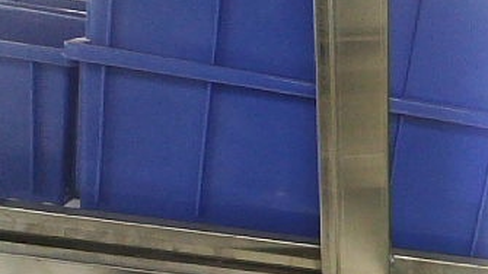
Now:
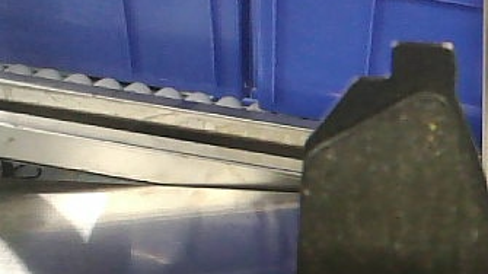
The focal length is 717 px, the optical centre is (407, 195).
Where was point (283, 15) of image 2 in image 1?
[112, 108]
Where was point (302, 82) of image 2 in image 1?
[130, 179]
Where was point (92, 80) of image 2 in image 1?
out of view
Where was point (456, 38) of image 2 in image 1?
[293, 130]
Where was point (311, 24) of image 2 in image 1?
[142, 117]
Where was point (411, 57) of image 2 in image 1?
moved
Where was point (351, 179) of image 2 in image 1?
moved
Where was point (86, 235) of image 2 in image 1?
out of view
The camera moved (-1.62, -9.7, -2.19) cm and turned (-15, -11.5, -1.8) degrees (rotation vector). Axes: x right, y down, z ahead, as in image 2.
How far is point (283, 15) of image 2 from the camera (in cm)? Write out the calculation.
In image 1: (112, 108)
Lens distortion: small
Without the rotation = (112, 108) rotated by (15, 11.5, 1.8) degrees = (262, -90)
Disparity in y = -90 - 15 = -105 px
Pixels from centre = -90 - 195 = -285 px
Depth = (focal length * move down - pixels from centre * move ahead) / disparity = (717 * (-9.7) - (-285) * (-2.19)) / (-105) = (-6954.9 - 624.15) / (-105) = -7579.05 / (-105) = 72.2 cm
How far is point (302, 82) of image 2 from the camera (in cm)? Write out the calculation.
In image 1: (130, 179)
Lens distortion: small
Without the rotation = (130, 179) rotated by (15, 11.5, 1.8) degrees = (282, -15)
Disparity in y = -15 - 82 = -97 px
Pixels from centre = -15 - 195 = -210 px
Depth = (focal length * move down - pixels from centre * move ahead) / disparity = (717 * (-9.7) - (-210) * (-2.19)) / (-97) = (-6954.9 - 459.9) / (-97) = -7414.8 / (-97) = 76.4 cm
